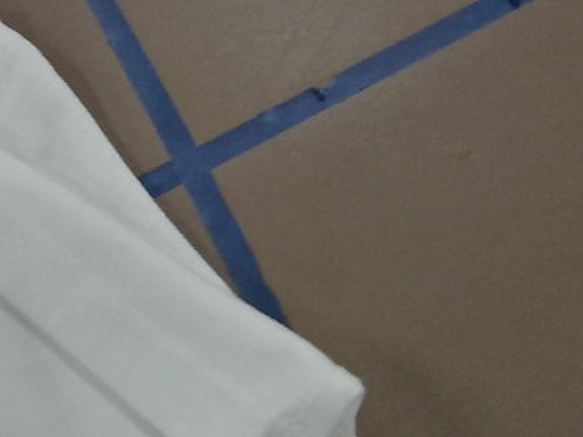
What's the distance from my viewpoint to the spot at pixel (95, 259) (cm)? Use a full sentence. The camera sees the spot at pixel (95, 259) at a depth of 20.4cm.
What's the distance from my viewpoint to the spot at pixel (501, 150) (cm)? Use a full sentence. The camera sees the spot at pixel (501, 150) at a depth of 20.9cm.
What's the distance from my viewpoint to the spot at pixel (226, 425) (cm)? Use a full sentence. The camera sees the spot at pixel (226, 425) at a depth of 18.4cm.
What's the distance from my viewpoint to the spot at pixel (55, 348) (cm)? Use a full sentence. The camera sees the spot at pixel (55, 348) at a depth of 20.3cm.
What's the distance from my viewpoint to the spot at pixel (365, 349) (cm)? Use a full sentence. The camera sees the spot at pixel (365, 349) at a depth of 18.9cm.
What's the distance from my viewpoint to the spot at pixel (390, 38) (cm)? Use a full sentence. The camera sees the spot at pixel (390, 38) at a depth of 22.5cm.
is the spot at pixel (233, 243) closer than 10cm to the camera no
